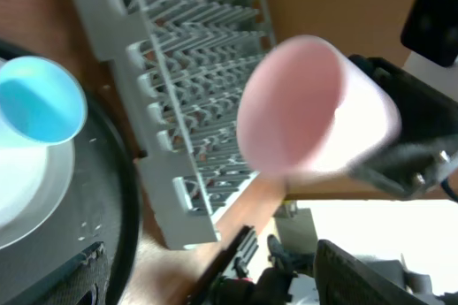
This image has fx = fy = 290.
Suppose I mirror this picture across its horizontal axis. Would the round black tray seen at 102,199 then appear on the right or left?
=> left
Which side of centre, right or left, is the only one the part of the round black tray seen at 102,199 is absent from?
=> right
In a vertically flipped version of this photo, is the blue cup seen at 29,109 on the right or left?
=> left
